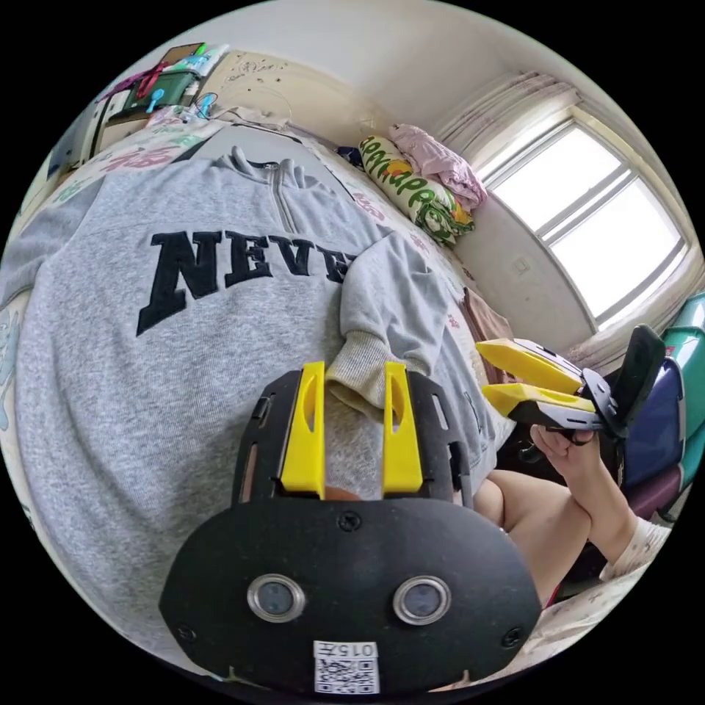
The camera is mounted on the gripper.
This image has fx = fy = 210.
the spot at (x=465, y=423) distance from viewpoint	0.332 m
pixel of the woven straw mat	can't see any woven straw mat
